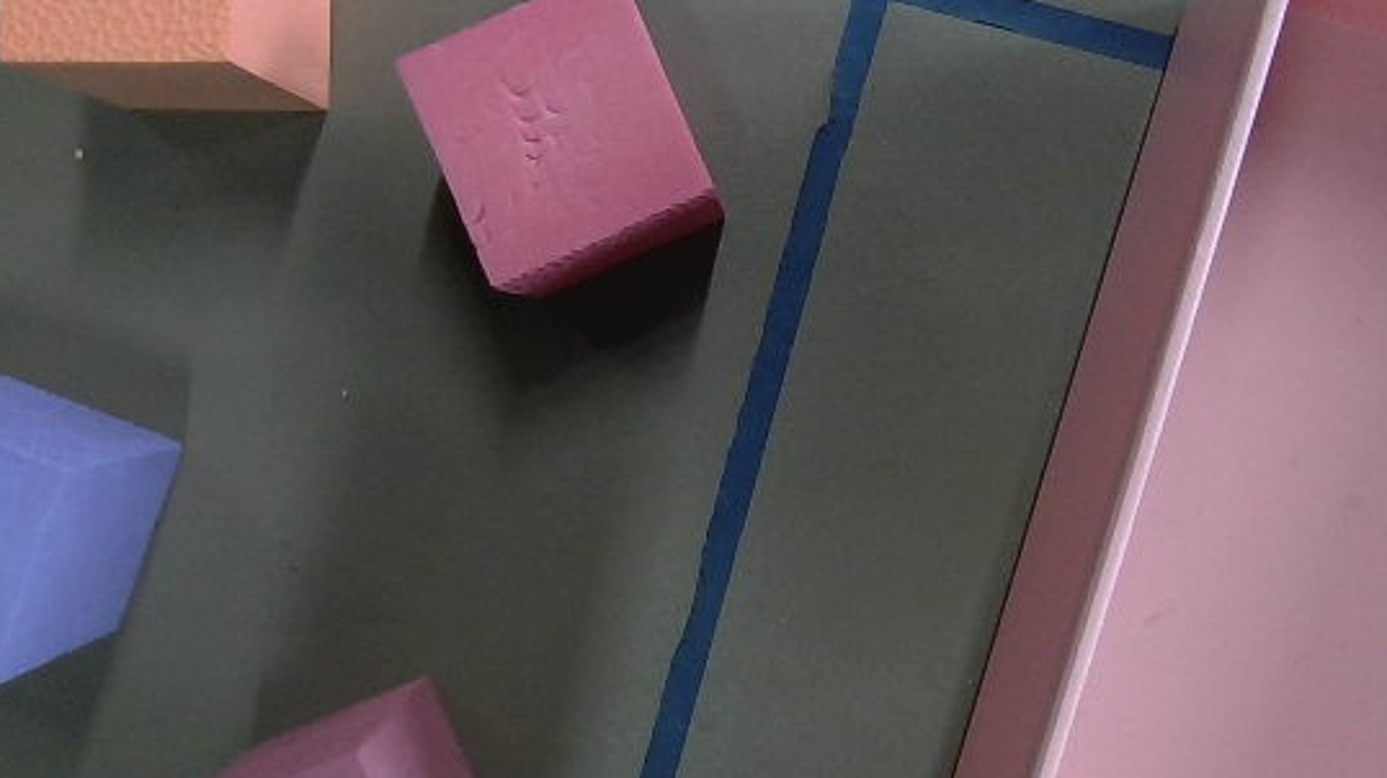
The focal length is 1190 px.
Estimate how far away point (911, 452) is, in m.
0.347
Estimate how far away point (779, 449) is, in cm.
34.9
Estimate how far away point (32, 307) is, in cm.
35.5
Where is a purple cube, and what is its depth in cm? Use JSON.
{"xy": [45, 485], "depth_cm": 29.5}
